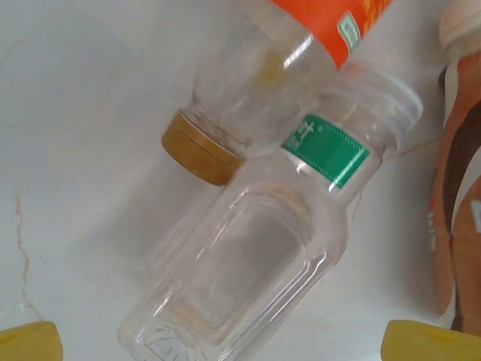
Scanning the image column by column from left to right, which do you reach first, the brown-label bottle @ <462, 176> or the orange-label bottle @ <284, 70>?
the orange-label bottle
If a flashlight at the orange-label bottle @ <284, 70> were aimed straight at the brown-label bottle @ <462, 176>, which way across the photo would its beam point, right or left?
right
